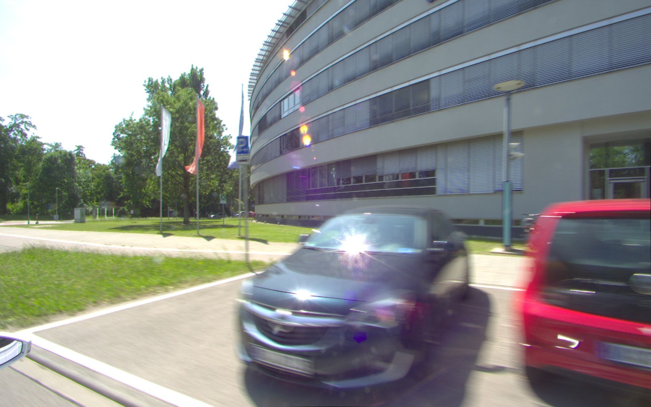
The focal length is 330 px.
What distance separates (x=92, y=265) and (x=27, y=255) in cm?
384

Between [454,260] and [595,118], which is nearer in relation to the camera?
[454,260]

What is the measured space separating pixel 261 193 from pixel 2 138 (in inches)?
2046

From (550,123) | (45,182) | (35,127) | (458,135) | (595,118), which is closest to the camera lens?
(595,118)

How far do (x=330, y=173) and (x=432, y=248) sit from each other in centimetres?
2262

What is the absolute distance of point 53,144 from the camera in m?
64.1

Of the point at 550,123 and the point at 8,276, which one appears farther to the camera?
the point at 550,123

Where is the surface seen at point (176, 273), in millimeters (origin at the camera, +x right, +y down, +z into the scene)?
(-3219, 1329, 7192)

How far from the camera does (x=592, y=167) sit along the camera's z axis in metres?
14.7

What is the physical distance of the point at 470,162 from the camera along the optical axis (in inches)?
655

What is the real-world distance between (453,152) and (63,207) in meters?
71.5

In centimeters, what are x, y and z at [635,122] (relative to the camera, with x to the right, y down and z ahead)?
(1161, -313, 1250)

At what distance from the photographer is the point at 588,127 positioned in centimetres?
1338

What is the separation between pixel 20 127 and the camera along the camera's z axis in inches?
2413

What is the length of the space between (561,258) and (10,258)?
1284cm

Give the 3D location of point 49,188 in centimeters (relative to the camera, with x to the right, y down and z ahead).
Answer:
(-4974, -370, 5994)

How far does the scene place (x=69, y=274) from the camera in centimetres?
684

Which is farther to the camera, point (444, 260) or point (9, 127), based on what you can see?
point (9, 127)

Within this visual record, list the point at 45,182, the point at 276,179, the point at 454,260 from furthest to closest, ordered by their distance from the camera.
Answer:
1. the point at 45,182
2. the point at 276,179
3. the point at 454,260

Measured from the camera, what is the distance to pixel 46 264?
326 inches

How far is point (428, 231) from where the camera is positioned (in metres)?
3.62

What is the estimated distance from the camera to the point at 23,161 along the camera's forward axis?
61211mm

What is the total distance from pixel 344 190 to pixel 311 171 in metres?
4.86
